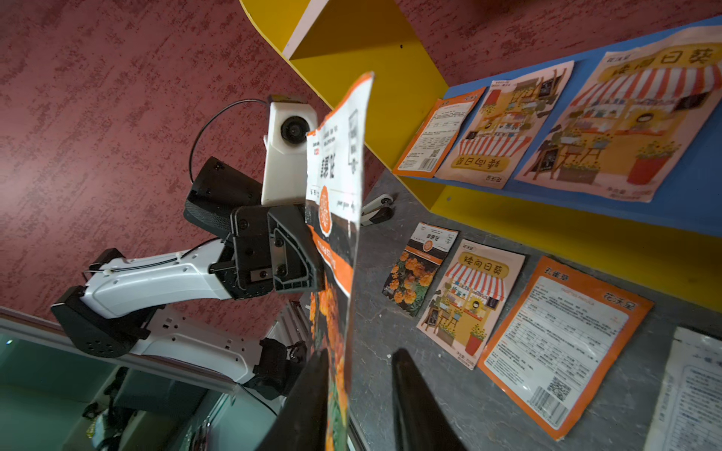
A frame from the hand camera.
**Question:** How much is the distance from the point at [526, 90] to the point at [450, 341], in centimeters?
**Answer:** 35.4

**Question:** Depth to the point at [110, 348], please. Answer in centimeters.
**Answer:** 36.5

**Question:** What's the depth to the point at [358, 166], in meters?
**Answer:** 0.078

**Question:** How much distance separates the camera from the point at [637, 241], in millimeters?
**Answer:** 292

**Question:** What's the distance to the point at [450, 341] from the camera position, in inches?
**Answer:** 15.5

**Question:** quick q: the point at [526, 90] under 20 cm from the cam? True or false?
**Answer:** False

